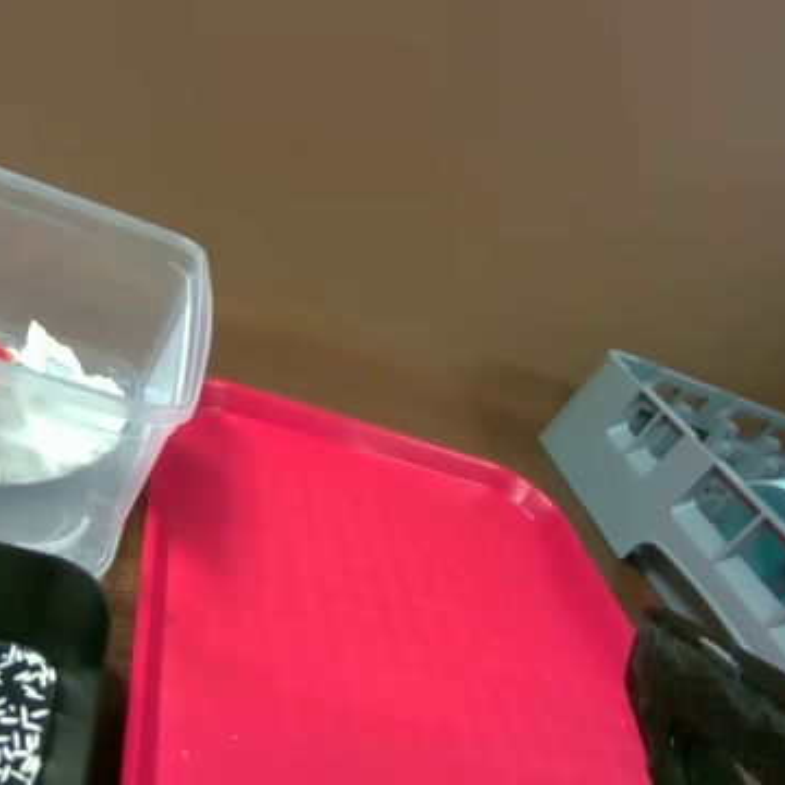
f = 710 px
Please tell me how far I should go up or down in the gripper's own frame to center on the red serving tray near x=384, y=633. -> Down by 190 millimeters.
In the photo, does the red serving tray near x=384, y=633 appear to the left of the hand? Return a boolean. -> False
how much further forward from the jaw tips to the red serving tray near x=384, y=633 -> 194 millimeters.
